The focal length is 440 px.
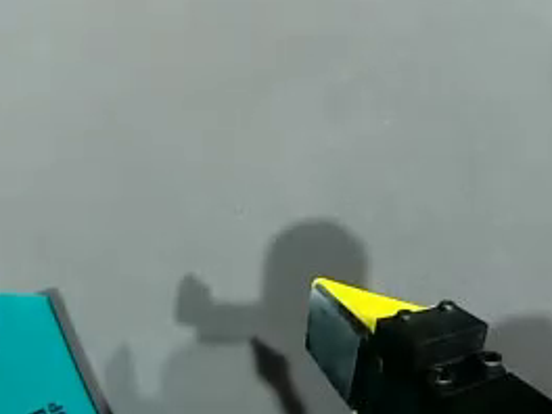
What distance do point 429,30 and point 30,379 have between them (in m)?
0.403

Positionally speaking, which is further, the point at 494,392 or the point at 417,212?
the point at 417,212

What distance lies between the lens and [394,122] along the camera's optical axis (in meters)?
0.336

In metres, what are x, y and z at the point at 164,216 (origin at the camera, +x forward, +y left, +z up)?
(0.321, 0.082, -0.008)

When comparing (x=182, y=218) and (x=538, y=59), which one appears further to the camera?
(x=538, y=59)

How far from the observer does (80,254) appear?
0.314m

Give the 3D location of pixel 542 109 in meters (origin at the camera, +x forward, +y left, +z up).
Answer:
(0.340, -0.245, 0.071)

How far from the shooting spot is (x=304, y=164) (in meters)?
0.329

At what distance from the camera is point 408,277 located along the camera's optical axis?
316mm

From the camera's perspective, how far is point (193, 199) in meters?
0.323

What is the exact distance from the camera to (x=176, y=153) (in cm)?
32.9

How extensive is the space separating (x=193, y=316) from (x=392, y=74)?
0.792ft

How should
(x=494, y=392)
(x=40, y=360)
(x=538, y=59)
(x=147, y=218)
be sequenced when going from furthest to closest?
(x=538, y=59) → (x=147, y=218) → (x=40, y=360) → (x=494, y=392)

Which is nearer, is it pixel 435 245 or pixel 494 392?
pixel 494 392

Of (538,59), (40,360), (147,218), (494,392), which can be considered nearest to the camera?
(494,392)

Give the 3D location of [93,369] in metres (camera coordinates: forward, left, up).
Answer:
(0.299, 0.129, -0.128)

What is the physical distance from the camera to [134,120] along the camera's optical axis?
1.093 ft

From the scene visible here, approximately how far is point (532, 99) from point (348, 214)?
0.203m

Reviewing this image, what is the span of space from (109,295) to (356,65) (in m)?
0.262

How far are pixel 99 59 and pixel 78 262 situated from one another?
0.174 m

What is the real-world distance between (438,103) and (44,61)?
13.53 inches

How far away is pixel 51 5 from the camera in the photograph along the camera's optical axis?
13.86 inches

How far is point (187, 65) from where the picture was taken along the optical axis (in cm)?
34.2
